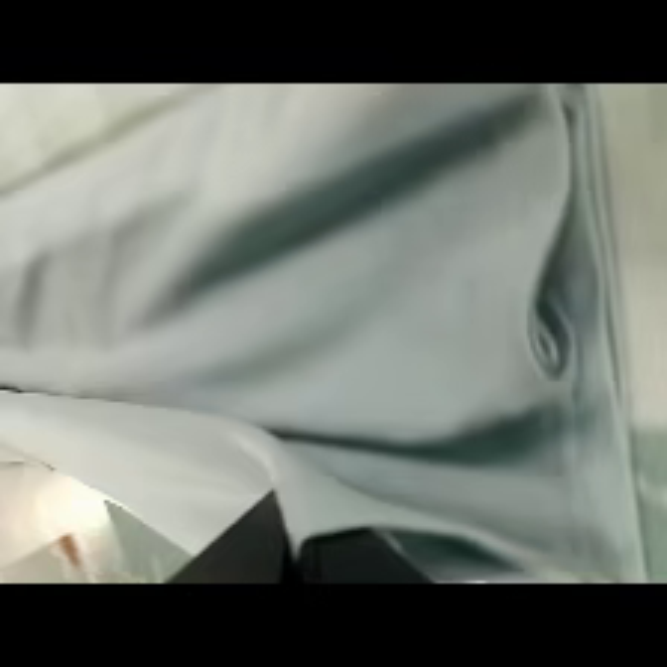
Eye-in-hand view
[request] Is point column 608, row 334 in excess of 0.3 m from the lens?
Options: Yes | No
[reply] No
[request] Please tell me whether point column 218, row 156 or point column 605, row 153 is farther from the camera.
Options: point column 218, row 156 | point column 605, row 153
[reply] point column 218, row 156
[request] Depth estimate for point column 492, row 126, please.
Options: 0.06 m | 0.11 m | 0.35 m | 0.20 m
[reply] 0.20 m
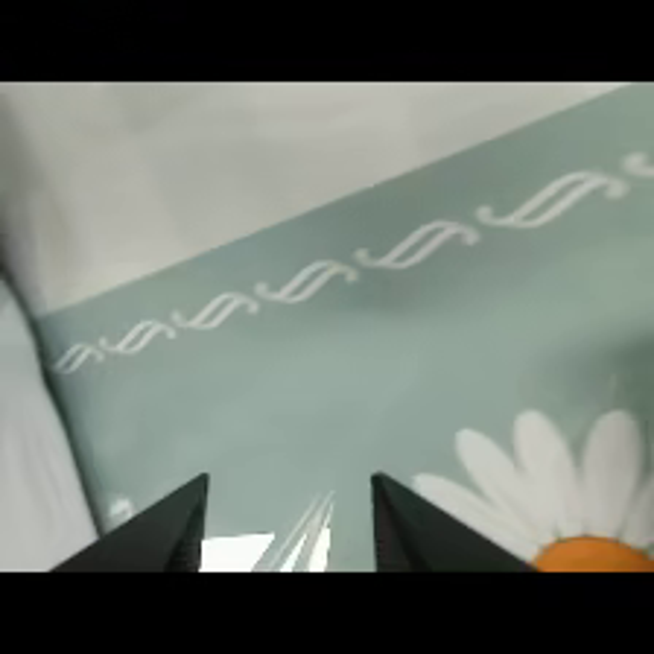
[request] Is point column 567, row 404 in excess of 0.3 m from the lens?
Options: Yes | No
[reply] No
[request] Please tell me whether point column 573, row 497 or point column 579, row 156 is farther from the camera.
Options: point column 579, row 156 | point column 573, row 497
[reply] point column 573, row 497
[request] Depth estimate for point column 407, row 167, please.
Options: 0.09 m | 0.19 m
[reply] 0.19 m
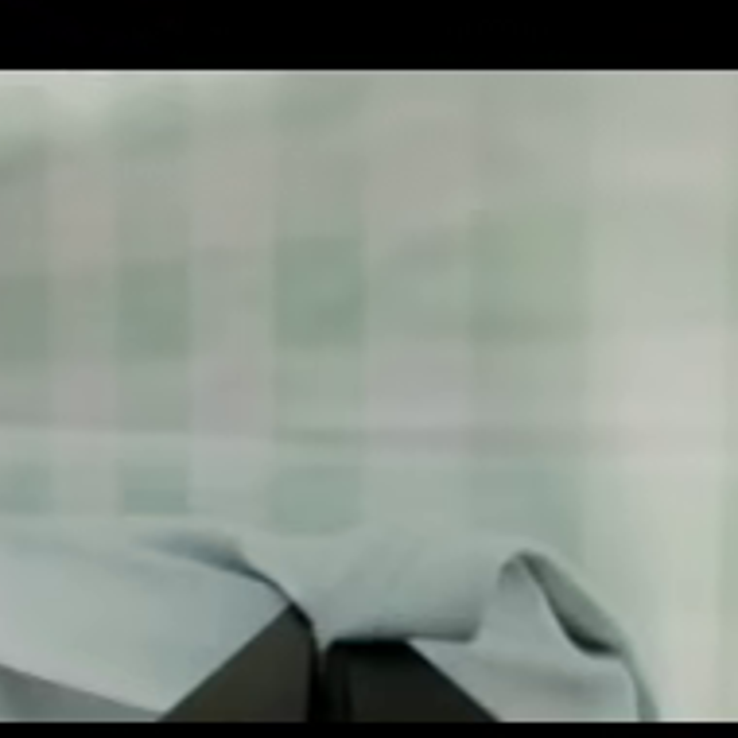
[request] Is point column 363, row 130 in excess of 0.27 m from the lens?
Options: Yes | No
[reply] Yes
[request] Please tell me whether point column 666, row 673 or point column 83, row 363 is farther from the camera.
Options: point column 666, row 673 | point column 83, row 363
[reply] point column 83, row 363
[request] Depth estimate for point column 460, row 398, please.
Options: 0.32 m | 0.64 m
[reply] 0.32 m
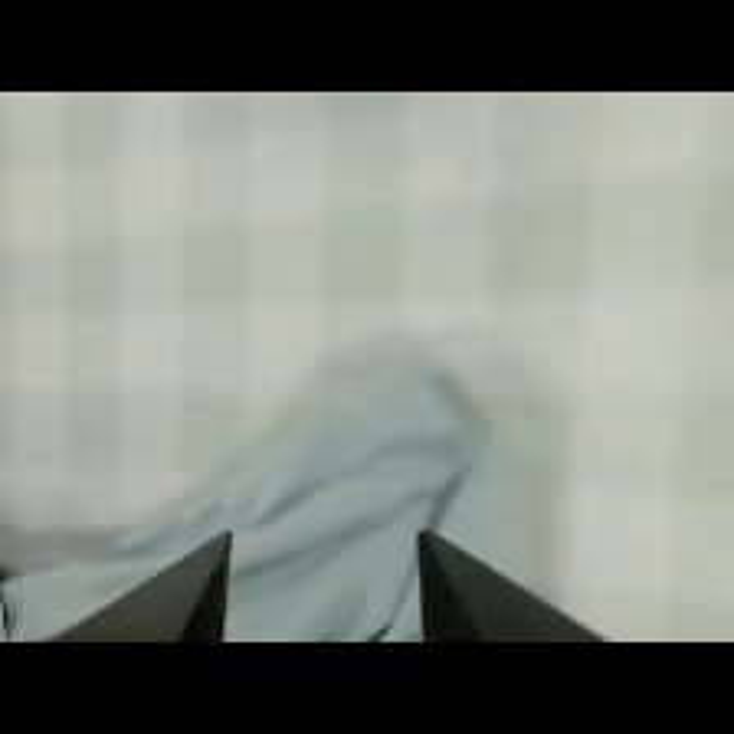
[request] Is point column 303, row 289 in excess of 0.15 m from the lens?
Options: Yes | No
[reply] Yes
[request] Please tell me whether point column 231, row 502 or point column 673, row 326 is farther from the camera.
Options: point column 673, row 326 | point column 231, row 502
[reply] point column 231, row 502
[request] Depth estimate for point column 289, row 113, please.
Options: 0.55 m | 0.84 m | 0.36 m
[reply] 0.36 m
